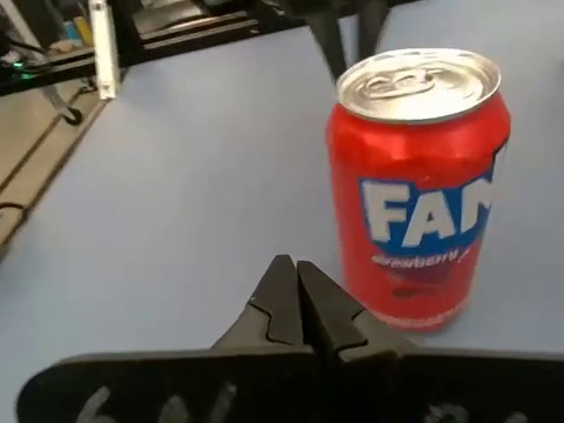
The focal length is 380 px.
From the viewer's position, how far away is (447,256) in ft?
0.51

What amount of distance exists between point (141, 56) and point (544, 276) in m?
0.60

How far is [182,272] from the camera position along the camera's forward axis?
0.26m

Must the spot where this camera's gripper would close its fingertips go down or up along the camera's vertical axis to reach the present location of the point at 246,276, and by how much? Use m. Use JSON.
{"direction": "down", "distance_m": 0.024}

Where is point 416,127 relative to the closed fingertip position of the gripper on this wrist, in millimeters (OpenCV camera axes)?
(39, -46, 16)

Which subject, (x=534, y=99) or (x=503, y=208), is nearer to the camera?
(x=503, y=208)

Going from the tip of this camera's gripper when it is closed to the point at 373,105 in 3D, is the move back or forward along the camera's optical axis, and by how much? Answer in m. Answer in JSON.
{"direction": "forward", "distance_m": 0.023}

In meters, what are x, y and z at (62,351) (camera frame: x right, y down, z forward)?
(-0.140, 0.089, 0.233)

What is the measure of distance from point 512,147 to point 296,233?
173mm

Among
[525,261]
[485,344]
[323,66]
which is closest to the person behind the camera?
[485,344]

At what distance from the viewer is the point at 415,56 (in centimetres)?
15.0

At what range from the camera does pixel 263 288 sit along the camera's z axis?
3.31 inches

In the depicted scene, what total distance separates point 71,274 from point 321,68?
0.34 metres

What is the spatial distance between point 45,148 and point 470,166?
18.74 inches

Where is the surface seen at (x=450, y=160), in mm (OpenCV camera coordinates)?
(53, -16, 125)

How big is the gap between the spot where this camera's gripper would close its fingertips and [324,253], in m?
0.14

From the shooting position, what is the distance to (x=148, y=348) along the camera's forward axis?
22.4 cm

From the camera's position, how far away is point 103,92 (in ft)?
1.73

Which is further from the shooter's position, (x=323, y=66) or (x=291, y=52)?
(x=291, y=52)

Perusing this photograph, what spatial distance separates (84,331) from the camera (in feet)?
0.79

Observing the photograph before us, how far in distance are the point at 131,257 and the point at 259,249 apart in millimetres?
101

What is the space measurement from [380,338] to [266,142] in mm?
309

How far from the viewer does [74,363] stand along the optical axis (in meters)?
0.03

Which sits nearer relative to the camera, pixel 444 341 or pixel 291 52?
pixel 444 341

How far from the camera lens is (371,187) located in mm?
138

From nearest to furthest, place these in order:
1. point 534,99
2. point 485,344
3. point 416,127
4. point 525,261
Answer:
point 416,127 → point 485,344 → point 525,261 → point 534,99

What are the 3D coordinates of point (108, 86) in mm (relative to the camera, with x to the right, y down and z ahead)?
(-247, -178, 528)
